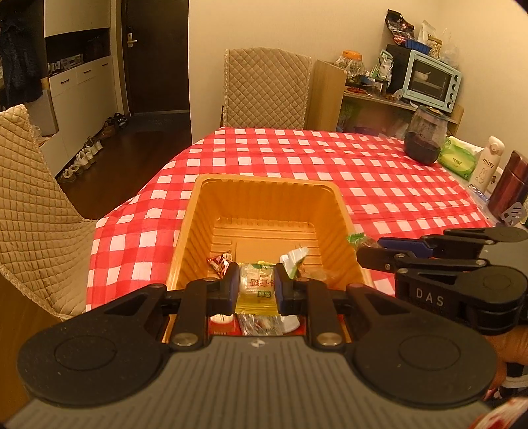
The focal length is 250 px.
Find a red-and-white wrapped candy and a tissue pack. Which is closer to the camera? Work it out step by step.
Red-and-white wrapped candy: at (220, 262), depth: about 30.7 cm
Tissue pack: at (457, 159), depth: about 59.7 cm
Depths: 30.7 < 59.7
Closer: red-and-white wrapped candy
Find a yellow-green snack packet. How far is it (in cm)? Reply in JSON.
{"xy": [256, 290], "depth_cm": 13.1}
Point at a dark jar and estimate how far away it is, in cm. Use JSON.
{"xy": [425, 138], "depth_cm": 56.6}
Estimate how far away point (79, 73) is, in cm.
160.5
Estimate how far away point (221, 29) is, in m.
1.080
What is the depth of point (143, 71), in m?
2.466
